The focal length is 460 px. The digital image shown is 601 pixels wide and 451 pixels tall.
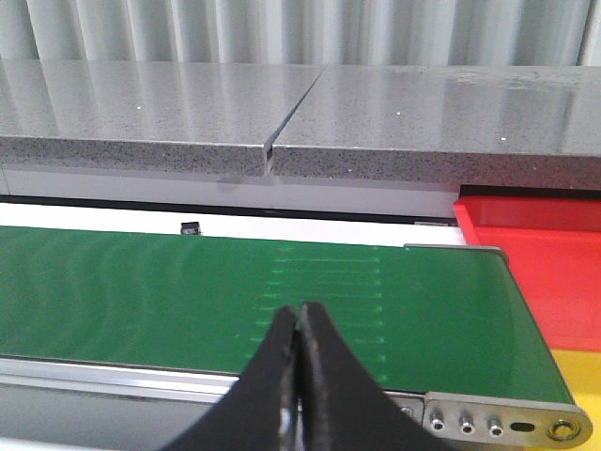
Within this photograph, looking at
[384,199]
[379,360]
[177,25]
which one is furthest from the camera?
[177,25]

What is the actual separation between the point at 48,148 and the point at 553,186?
1.926ft

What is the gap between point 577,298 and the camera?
422mm

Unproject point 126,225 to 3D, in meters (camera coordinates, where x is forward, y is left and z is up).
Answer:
(0.566, 0.208, -0.014)

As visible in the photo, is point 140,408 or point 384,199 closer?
point 140,408

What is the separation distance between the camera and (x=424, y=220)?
22.14 inches

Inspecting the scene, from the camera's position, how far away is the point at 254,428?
6.5 centimetres

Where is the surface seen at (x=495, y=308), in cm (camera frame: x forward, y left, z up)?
(30.3, -12.9, -6.1)

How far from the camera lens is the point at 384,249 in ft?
1.21

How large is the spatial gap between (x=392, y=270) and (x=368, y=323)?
2.56 inches

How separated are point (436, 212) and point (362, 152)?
4.77 inches

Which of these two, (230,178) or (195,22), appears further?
(195,22)

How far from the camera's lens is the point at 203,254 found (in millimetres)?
367

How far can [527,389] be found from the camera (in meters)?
0.24

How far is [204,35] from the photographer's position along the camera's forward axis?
1129 mm

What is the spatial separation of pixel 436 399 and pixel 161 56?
1.12 meters

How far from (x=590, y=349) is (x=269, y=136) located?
38.5cm

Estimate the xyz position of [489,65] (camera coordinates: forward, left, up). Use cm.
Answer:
(104.1, -43.0, 33.3)

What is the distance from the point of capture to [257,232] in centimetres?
54.4

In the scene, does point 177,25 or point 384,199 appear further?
point 177,25

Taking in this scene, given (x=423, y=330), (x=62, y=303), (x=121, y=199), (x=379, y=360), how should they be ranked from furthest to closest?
(x=121, y=199) → (x=62, y=303) → (x=423, y=330) → (x=379, y=360)

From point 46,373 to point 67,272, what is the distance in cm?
9.6

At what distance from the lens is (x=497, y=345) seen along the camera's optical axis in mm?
272
